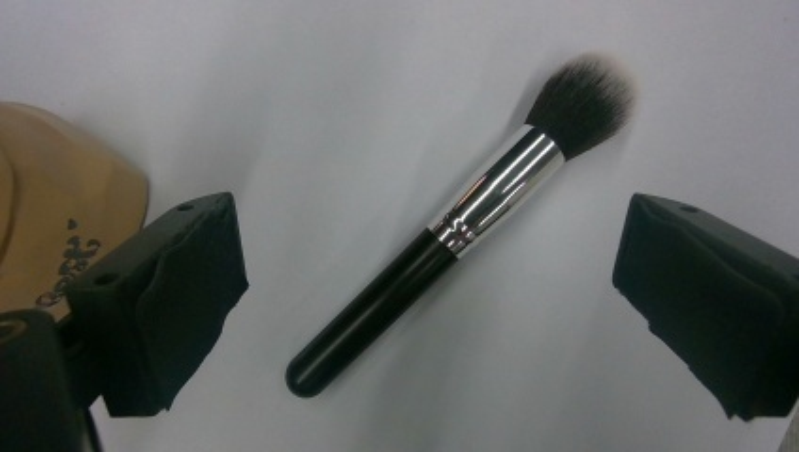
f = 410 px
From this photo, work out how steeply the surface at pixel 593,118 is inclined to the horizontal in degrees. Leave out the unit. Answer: 28
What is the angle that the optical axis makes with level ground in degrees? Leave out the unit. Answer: 87
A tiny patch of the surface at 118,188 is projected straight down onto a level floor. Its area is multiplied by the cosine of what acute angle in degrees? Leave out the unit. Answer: 88
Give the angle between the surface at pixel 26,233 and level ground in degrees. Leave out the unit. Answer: 89
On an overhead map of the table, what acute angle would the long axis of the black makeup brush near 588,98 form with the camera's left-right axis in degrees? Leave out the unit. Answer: 45
